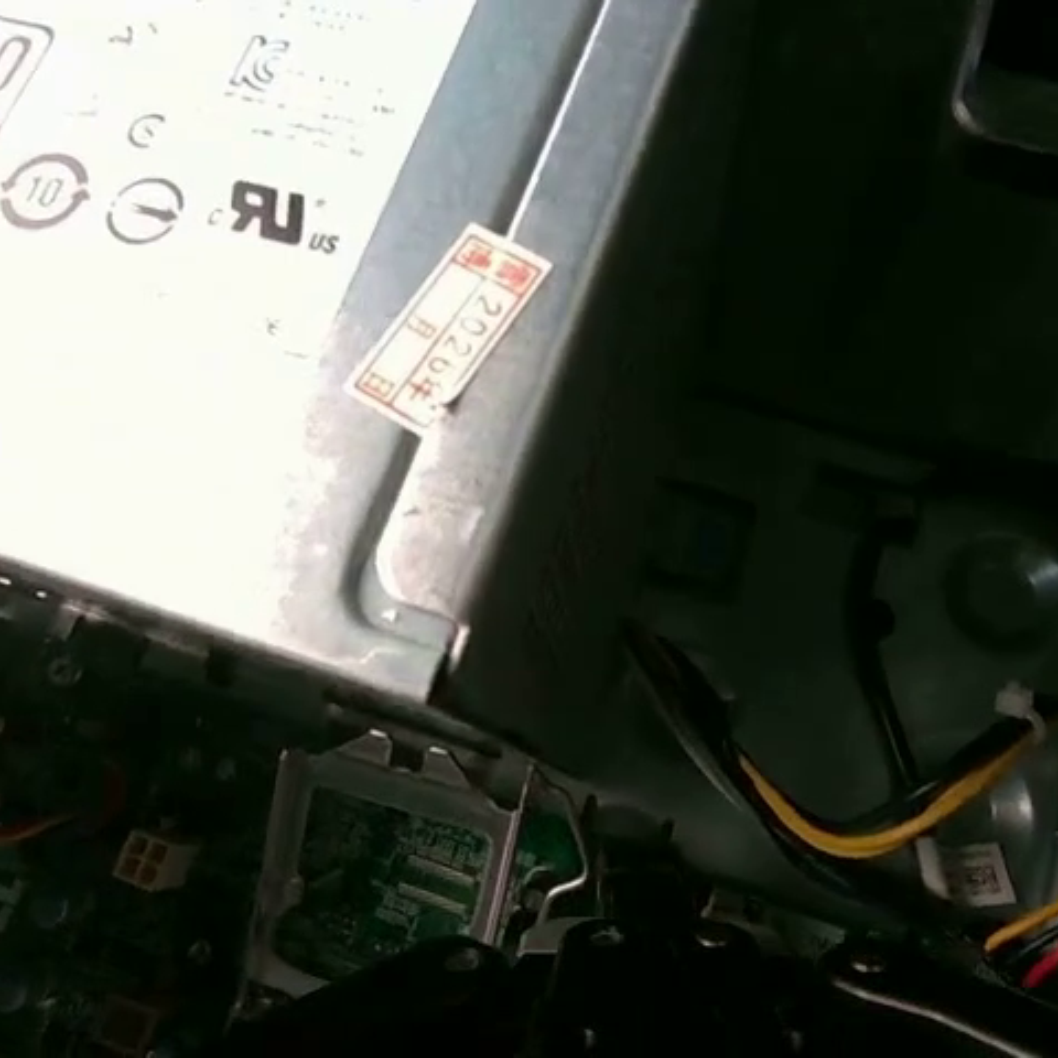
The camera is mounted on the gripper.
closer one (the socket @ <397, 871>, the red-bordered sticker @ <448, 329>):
The red-bordered sticker
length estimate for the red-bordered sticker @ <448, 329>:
1.5 cm
